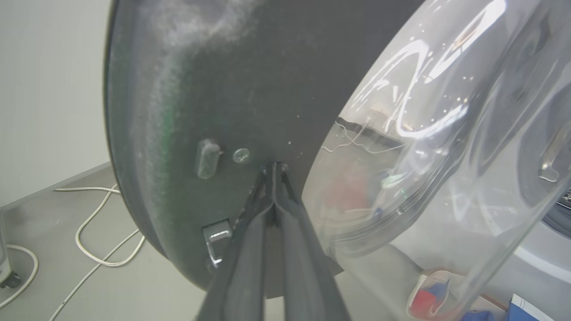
Okay, how far behind the spot at (146, 287) does the spot at (122, 237) sit (inches)? Answer in JSON. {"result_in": 3.5}
Now find how far the spot at (135, 255) is from the spot at (138, 305). In inches, please. Answer in JSON. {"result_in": 5.2}
How far is the spot at (138, 305) from where the picture was taken (inches)? Answer in JSON. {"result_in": 19.2}
How far from the camera would you say the spot at (135, 255) is (inches)? Answer in JSON. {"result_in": 22.6}
Give me the depth of the spot at (500, 310). In inches, please. Answer in JSON. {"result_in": 16.2}
